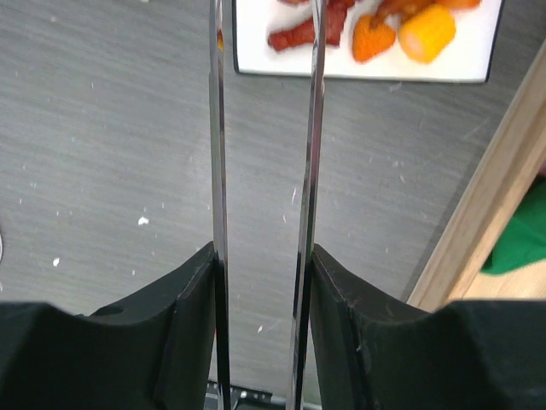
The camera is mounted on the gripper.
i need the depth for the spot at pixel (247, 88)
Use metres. About 0.294 metres
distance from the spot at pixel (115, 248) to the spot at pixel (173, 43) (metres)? About 0.208 metres
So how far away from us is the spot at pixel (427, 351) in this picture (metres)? About 0.042 metres
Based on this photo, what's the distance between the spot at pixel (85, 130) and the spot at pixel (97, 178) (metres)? About 0.046 metres
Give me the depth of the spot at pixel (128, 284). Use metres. About 0.364 metres
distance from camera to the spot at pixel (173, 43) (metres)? About 0.278 metres
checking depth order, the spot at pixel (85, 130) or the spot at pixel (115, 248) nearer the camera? The spot at pixel (85, 130)
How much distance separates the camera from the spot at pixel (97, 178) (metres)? About 0.317 metres
